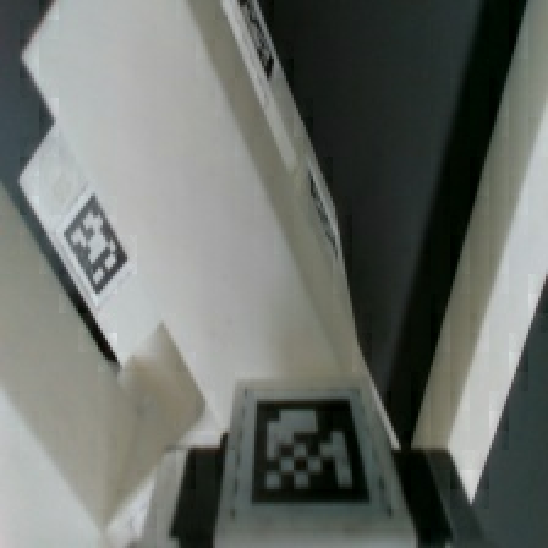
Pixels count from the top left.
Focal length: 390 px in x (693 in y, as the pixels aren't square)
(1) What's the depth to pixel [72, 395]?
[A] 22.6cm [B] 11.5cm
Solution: B
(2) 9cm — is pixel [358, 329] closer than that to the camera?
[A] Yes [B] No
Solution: B
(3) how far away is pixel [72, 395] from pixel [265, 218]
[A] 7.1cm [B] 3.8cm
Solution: A
